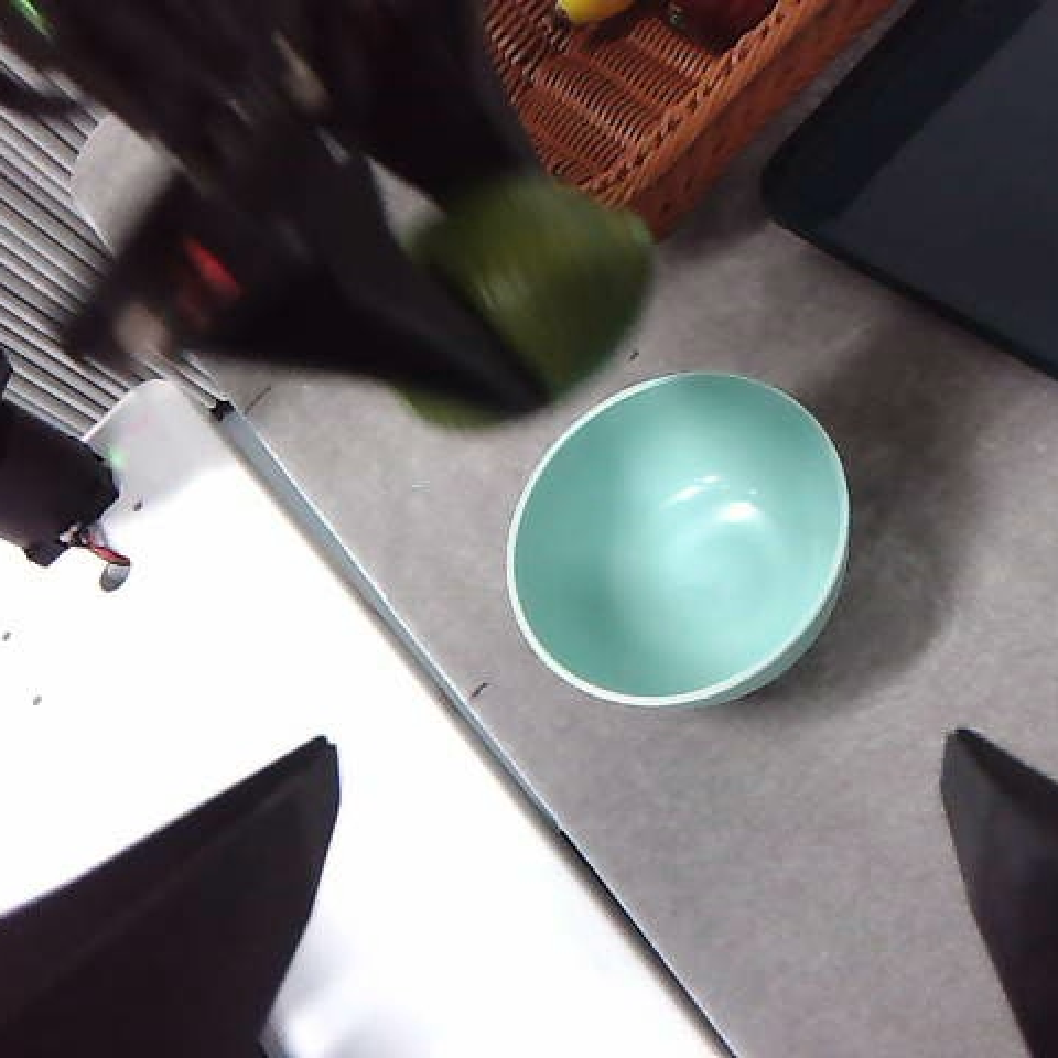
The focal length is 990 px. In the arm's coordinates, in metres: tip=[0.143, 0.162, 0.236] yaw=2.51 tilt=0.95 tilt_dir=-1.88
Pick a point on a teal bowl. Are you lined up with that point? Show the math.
Teal bowl: pixel (679, 527)
Going straight down, the gripper lands at: (928, 951)
Error right in the picture ≈ -0.071 m
Error up in the picture ≈ 0.149 m
Picture right, in the arm's axes = (cos(yaw), sin(yaw)) = (cos(2.51), sin(2.51)) = (-0.807, 0.590)
Picture up, in the arm's axes = (-sin(yaw), cos(yaw)) = (-0.590, -0.807)
Move = error right × picture right + error up × picture up = -0.071 × (-0.807, 0.590) + 0.149 × (-0.590, -0.807) = (-0.031, -0.162) m
Target = tip + move = (0.143, 0.162) + (-0.031, -0.162) = (0.112, 0.000) m
Length of the move = √((-0.031)² + (-0.162)²) = 0.165 m
Lined up (within 0.02 m)? 0.165 ≥ 0.02, so no
